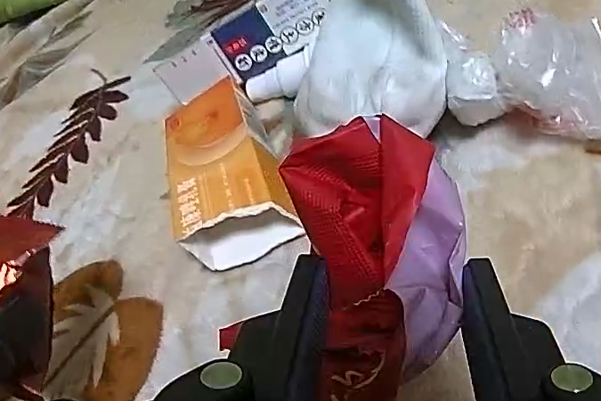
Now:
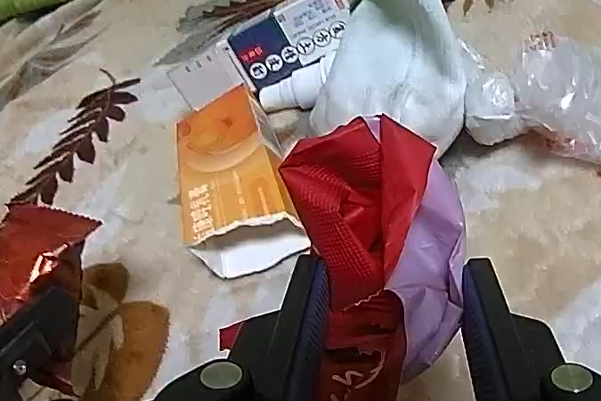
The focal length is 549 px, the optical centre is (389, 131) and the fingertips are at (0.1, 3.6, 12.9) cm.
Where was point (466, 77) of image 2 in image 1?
[446, 58]
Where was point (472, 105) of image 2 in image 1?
[453, 86]
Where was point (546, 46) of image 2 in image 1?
[525, 23]
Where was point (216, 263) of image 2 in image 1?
[206, 256]
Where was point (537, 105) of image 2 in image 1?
[518, 83]
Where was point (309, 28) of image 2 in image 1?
[291, 17]
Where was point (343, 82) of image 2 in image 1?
[324, 69]
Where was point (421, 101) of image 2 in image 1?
[402, 83]
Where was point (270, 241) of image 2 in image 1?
[257, 232]
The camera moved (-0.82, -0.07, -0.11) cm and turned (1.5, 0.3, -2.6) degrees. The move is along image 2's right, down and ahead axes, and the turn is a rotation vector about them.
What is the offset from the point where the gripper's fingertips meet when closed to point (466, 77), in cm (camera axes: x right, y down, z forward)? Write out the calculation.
Match in image 1: (446, 58)
Lens distortion: small
Corrected for the turn = (446, 58) rotated by (-1.5, -0.3, 2.6) degrees = (446, 75)
Parallax in x = 446 - 466 = -20 px
Pixels from centre = 446 - 389 = 57 px
Depth = (focal length * move right - pixels from centre * move ahead) / parallax = (549 * (-0.82) - 57 * (-0.11)) / (-20) = (-450.18 - (-6.27)) / (-20) = -443.91 / (-20) = 22.2 cm
Right of the camera = (x - centre x) * depth / focal length = (466 - 389) * 22.2 / 549 = 3.1 cm
Down from the camera = (y - centre y) * depth / focal length = (77 - 131) * 22.2 / 549 = -2.2 cm
From the fingertips = (right, down, depth) - fingertips = (3.1, -2.2, 22.2) - (0.1, 3.6, 12.9) = (3.0, -5.8, 9.3) cm
Between the fingers? no
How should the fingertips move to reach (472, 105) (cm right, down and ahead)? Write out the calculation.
Match in image 1: (453, 86)
Lens distortion: small
Corrected for the turn = (453, 86) rotated by (-1.5, -0.3, 2.6) degrees = (452, 103)
Parallax in x = 452 - 472 = -20 px
Pixels from centre = 452 - 389 = 63 px
Depth = (focal length * move right - pixels from centre * move ahead) / parallax = (549 * (-0.82) - 63 * (-0.11)) / (-20) = (-450.18 - (-6.93)) / (-20) = -443.25 / (-20) = 22.2 cm
Right of the camera = (x - centre x) * depth / focal length = (472 - 389) * 22.2 / 549 = 3.4 cm
Down from the camera = (y - centre y) * depth / focal length = (105 - 131) * 22.2 / 549 = -1.1 cm
From the fingertips = (right, down, depth) - fingertips = (3.4, -1.1, 22.2) - (0.1, 3.6, 12.9) = (3.3, -4.7, 9.3) cm
Between the fingers? no
